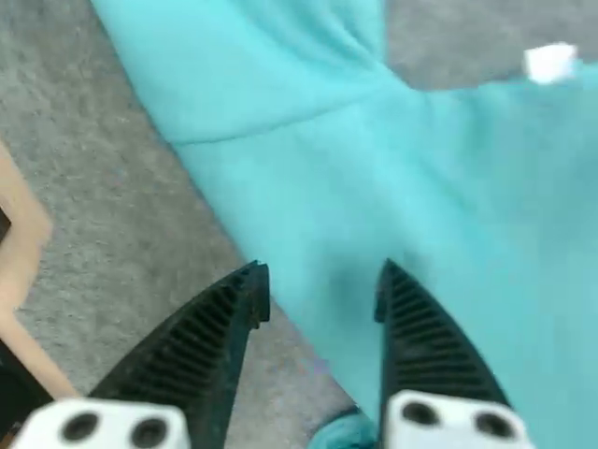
What is the distance between the camera and the small white tag at <551, 61>? A rough figure will do. Answer in a sentence.
=> From the look of it, the small white tag at <551, 61> is 14 centimeters from the camera.
How far is it from the teal shirt at <420, 168> over to the small white tag at <551, 61>? A rough figure will do. Answer in a sentence.
=> The real-world distance between the teal shirt at <420, 168> and the small white tag at <551, 61> is approximately 6 centimeters.
Determine whether the teal shirt at <420, 168> is located at a distance greater than 9 centimeters from the camera.
=> yes
From where this photo was taken, how far away is pixel <161, 263>? A rough figure will do. Answer in a sentence.
=> The distance from the camera to pixel <161, 263> comes out to 19 centimeters.
What distance separates pixel <471, 268> from the camera? A rough figure will do. Answer in a sentence.
=> From the lens, pixel <471, 268> is about 18 centimeters away.
How far into the scene is pixel <572, 405>, counting from the camera? A rough figure will do. Answer in a sentence.
=> Looking through the camera, pixel <572, 405> is about 21 centimeters away.
which is nearer, pixel <580, 331> or pixel <201, 137>
Answer in a sentence.
=> For pixel <580, 331> versus pixel <201, 137>, closer to the camera is pixel <201, 137>.
How much distance separates the camera from pixel <320, 158>? A rough figure will do. Answer in a sentence.
=> In this image, the depth of pixel <320, 158> is roughly 16 centimeters.
